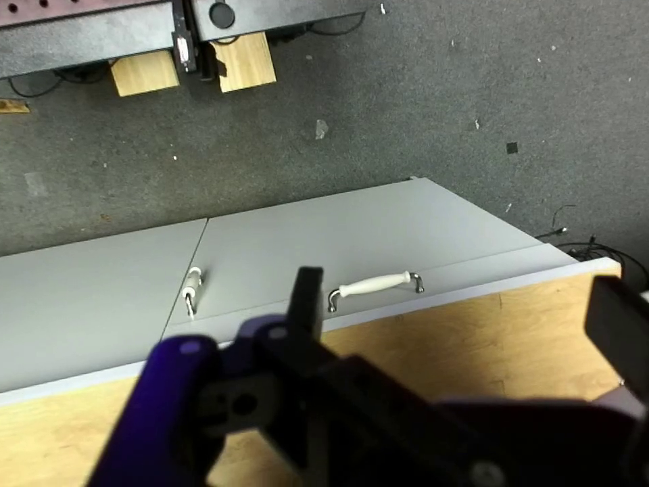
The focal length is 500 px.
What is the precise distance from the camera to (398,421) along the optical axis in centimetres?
8.0

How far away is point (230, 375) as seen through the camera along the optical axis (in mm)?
112

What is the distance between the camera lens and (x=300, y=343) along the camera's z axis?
11.5 cm

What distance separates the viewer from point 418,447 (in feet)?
0.236

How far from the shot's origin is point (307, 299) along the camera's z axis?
138mm

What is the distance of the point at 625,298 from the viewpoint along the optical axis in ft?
0.447

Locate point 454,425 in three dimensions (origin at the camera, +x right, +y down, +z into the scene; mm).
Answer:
(20, 29, 77)

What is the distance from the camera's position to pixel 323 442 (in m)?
0.097

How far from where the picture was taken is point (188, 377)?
100mm

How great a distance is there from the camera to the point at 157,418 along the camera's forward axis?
89mm
